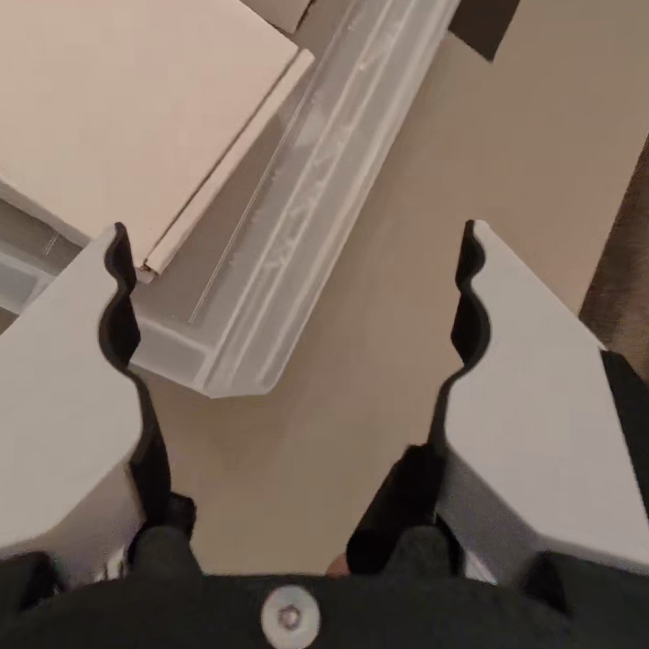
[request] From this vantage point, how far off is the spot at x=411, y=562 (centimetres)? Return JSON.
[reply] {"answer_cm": 6.2}
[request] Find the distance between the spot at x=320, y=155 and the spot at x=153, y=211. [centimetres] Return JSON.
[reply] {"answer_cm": 7.6}
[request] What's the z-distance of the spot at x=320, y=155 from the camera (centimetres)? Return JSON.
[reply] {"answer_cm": 20.8}
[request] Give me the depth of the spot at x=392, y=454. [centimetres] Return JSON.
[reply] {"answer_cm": 26.9}
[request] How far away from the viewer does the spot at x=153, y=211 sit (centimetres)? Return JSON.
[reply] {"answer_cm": 17.1}
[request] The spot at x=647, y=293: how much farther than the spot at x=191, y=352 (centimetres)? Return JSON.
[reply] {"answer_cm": 114.2}
